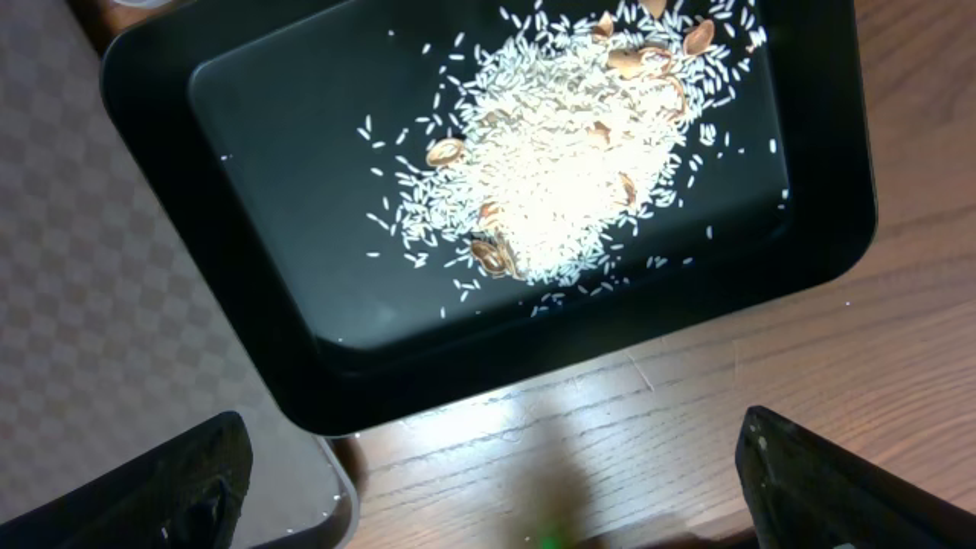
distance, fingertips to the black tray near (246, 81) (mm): 203
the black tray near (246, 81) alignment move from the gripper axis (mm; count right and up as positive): -107, 57
